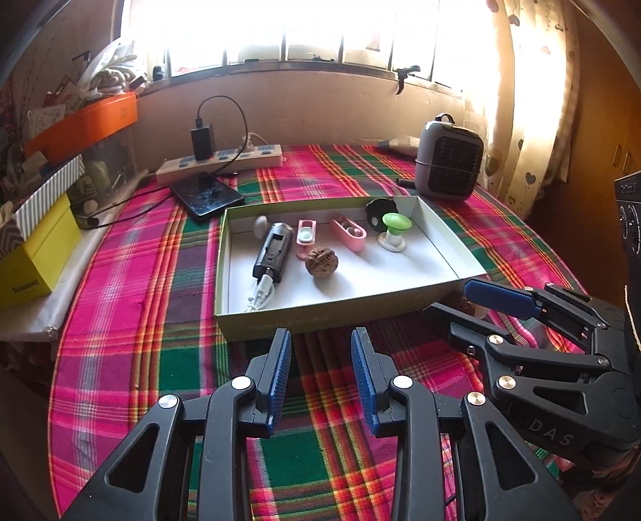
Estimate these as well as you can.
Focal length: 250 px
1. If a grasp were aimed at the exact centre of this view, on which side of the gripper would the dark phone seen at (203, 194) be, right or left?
Left.
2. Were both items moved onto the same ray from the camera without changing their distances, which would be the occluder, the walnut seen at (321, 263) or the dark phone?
The walnut.
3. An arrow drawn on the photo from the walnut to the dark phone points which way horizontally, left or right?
Left.
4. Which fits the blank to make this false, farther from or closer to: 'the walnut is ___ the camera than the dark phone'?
Farther from.
